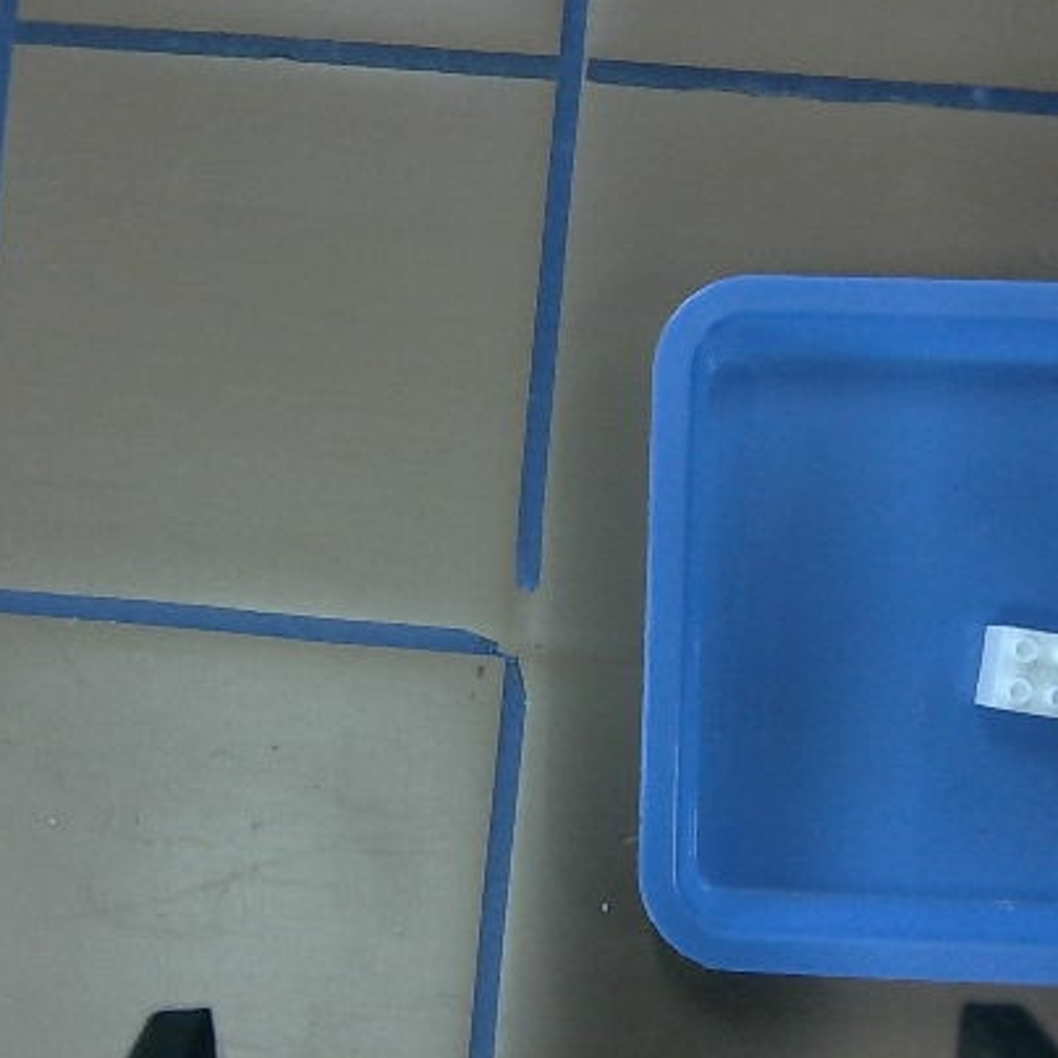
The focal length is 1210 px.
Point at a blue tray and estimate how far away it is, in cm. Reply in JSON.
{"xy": [896, 467], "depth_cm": 49.4}
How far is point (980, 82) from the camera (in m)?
0.498
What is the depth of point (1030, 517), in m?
0.491
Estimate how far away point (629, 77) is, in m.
0.505
